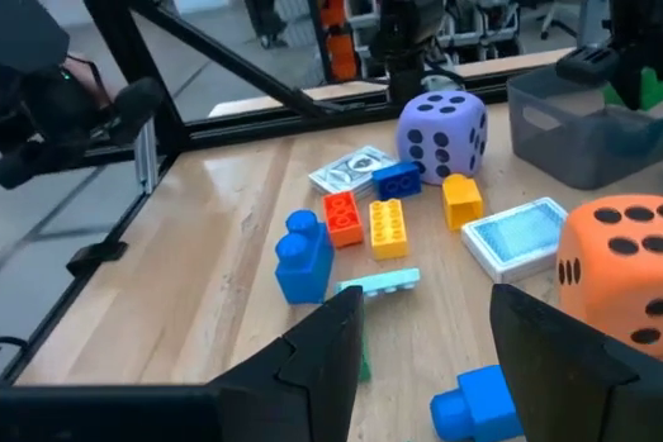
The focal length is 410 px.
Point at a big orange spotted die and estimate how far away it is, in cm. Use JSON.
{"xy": [644, 267], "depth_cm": 22.8}
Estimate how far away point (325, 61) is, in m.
2.502
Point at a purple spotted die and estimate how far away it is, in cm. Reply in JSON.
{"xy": [441, 131], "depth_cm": 41.1}
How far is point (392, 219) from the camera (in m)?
0.388
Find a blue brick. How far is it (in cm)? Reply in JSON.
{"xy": [303, 248], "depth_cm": 32.5}
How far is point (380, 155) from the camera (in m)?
0.491
